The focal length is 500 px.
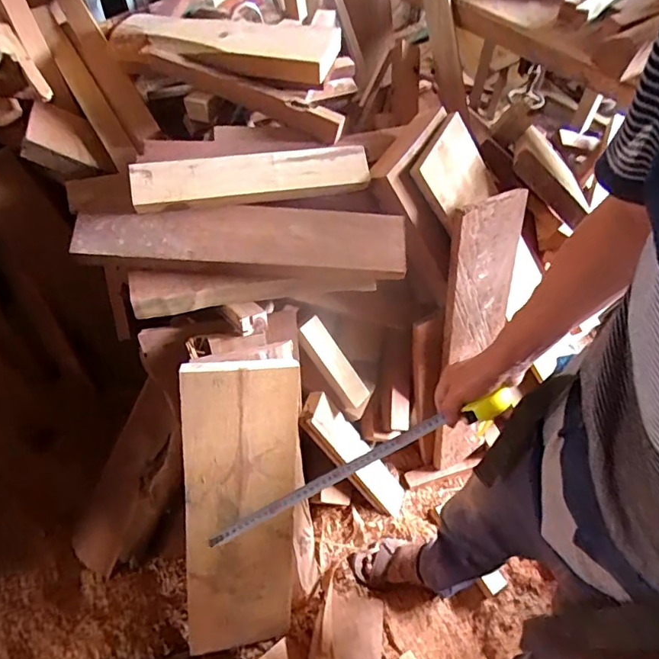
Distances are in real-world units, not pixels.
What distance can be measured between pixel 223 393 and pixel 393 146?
587 mm

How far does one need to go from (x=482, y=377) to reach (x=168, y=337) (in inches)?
23.29

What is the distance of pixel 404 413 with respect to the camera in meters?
1.193

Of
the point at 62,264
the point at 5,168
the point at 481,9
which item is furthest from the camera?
the point at 481,9

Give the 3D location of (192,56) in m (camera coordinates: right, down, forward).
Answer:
(-0.281, -0.561, 1.020)

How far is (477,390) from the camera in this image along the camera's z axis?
25.22 inches

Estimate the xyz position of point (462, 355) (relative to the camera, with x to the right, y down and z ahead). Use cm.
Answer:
(30.3, 5.8, 113.0)

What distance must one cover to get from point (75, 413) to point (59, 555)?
359 mm

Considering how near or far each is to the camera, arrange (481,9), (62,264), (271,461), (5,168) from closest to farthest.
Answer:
(271,461), (5,168), (62,264), (481,9)

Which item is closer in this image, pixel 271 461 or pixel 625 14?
pixel 271 461

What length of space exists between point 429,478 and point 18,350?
1.076m

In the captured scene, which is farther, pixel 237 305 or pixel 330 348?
pixel 330 348

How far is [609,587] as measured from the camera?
43.8cm

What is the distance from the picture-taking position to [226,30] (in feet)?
3.564

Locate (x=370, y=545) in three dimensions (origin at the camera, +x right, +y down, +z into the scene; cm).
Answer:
(9.7, 51.5, 118.1)

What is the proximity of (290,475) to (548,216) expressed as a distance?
3.415 ft

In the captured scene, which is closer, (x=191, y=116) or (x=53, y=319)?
(x=191, y=116)

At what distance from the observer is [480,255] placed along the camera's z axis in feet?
3.323

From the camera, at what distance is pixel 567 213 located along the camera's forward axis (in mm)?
1071

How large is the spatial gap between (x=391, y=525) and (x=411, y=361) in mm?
413

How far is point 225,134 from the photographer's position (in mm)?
987

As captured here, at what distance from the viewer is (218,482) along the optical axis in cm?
90.6

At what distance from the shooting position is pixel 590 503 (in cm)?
43.9
